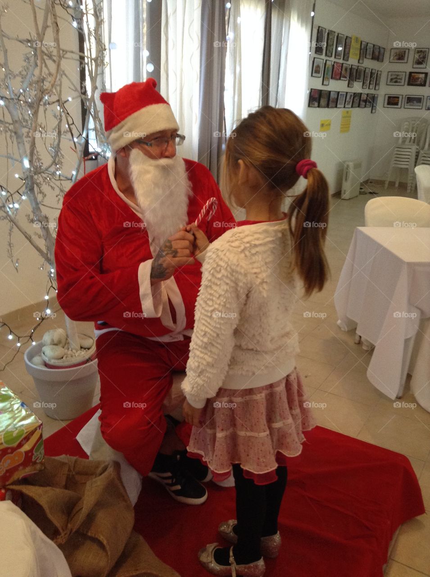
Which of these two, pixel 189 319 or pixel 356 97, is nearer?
pixel 189 319

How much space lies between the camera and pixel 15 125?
1943 mm

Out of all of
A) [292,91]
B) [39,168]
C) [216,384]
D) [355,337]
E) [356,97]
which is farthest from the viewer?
[356,97]

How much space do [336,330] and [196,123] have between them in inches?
83.9

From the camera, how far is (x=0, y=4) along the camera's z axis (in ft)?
8.10

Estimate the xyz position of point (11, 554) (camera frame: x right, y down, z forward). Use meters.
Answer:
(-0.33, 0.43, 0.76)

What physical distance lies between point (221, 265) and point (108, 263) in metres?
0.64

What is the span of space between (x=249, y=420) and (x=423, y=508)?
3.14 ft

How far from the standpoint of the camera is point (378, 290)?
236cm

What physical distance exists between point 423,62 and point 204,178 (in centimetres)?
762

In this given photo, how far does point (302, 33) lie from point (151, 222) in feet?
16.2

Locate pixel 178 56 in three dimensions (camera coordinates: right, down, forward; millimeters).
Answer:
(-278, -1789, 3643)

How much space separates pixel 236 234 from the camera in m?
1.09

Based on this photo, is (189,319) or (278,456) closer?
(278,456)

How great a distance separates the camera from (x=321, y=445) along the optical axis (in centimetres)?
190

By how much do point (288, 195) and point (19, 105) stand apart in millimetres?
1400

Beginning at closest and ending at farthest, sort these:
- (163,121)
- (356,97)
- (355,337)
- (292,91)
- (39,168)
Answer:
(163,121) < (39,168) < (355,337) < (292,91) < (356,97)

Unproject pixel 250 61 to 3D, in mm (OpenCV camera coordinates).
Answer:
(349, -2248, 4695)

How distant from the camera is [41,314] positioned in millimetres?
3088

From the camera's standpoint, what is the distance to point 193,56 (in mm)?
3779

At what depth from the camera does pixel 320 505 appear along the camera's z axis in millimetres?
1634

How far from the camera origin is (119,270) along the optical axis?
1.51m

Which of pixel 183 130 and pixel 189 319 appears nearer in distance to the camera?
pixel 189 319
